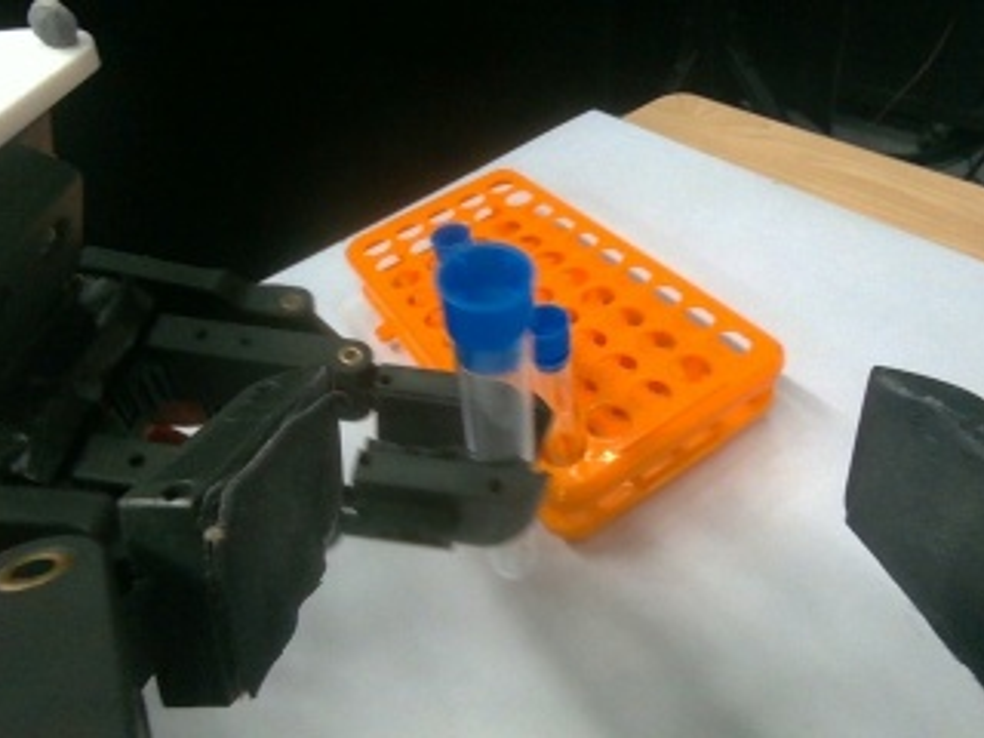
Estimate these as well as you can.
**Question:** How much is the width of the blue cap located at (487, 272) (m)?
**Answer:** Around 0.014 m across.

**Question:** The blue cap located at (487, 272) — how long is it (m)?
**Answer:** Looks like 0.021 m.

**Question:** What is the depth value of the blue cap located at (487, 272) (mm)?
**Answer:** I'd estimate 110 mm.

